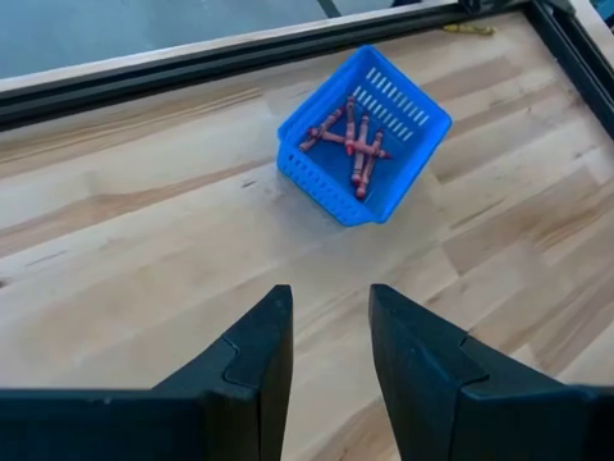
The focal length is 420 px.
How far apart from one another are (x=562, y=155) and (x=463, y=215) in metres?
0.206

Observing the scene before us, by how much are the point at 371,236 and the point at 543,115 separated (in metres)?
0.340

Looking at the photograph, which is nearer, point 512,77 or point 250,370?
point 250,370

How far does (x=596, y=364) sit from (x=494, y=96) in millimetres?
333

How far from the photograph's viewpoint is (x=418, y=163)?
0.375 m

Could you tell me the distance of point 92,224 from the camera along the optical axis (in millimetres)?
309

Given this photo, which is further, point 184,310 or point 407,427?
point 184,310

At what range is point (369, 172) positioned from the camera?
0.408 m

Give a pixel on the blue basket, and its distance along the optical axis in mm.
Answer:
[361,135], 423 mm

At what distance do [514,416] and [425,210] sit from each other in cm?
39.5

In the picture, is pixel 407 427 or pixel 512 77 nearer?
pixel 407 427

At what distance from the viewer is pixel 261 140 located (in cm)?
38.7

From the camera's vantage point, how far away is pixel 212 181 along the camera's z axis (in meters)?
0.356

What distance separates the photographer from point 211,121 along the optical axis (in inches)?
14.77

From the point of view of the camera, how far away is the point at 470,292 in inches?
16.29

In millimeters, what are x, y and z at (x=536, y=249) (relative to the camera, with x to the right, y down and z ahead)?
(257, 21, 468)

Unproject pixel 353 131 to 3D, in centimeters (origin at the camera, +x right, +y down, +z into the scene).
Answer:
(4.7, -10.0, 42.0)

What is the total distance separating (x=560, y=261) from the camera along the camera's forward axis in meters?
0.474
